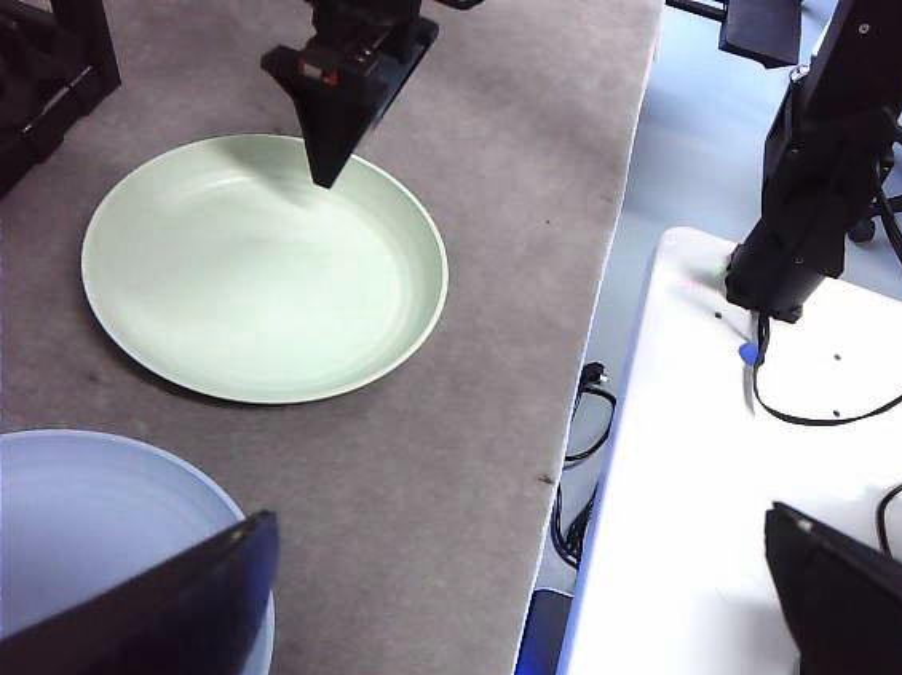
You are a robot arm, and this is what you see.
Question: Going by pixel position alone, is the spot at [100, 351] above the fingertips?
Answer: Yes.

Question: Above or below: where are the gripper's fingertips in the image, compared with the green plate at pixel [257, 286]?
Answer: The gripper's fingertips appear below the green plate at pixel [257, 286] in the image.

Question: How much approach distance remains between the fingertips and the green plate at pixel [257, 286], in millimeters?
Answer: Roughly 317 millimeters.

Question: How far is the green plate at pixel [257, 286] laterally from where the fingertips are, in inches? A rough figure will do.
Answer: Just about 6 inches left.

